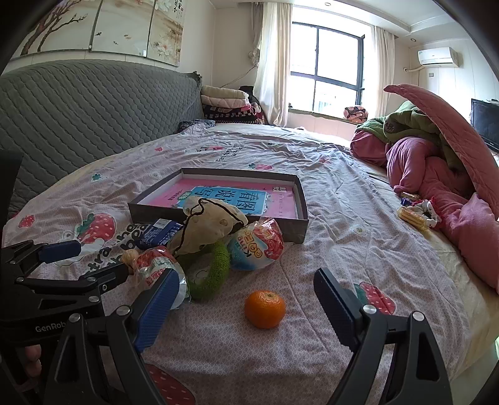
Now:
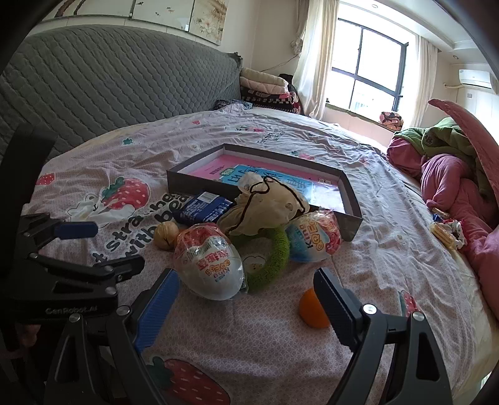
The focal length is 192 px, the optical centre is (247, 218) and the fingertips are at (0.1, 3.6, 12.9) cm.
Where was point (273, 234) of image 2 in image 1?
[213, 249]
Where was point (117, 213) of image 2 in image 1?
[90, 247]
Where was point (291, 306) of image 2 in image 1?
[239, 311]
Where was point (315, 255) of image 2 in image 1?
[257, 262]
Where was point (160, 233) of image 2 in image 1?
[124, 260]
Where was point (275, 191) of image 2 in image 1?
[210, 210]
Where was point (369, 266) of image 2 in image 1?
[319, 264]
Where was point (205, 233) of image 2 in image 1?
[152, 256]
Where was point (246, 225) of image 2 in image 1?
[190, 244]
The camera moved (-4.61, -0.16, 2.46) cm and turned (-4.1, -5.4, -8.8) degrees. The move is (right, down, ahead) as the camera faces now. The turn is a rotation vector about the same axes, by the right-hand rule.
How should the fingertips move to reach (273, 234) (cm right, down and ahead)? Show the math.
Same point in image 1: (213, 249)
Lens distortion: small
Corrected for the turn = (213, 249) rotated by (4.1, 5.4, 8.8) degrees = (228, 231)
Parallax in x = 228 − 273 = -45 px
Pixels from centre = 228 − 247 = -19 px
Depth = (focal length × move right − pixels from centre × move ahead) / parallax = (192 × (-4.61) − (-19) × 2.46) / (-45) = (-885.12 − (-46.74)) / (-45) = -838.38 / (-45) = 18.6 cm
Right of the camera = (x − centre x) × depth / focal length = (273 − 247) × 18.6 / 192 = 2.5 cm
Down from the camera = (y − centre y) × depth / focal length = (234 − 218) × 18.6 / 192 = 1.6 cm
Offset = (right, down, depth) − fingertips = (2.5, 1.6, 18.6) − (0.1, 3.6, 12.9) = (2.4, -2.0, 5.7) cm
Would closing now pinch that exact spot? no
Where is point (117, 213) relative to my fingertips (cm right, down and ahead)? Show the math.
Same point in image 1: (90, 247)
Lens distortion: too large to triangulate
Depth by eye ≈ 22.6 cm
Right of the camera ≈ -18.3 cm
Down from the camera ≈ -0.6 cm
Offset = (right, down, depth) − fingertips = (-18.3, -0.6, 22.6) − (0.1, 3.6, 12.9) = (-18.4, -4.2, 9.7) cm
Would closing now pinch that exact spot? no
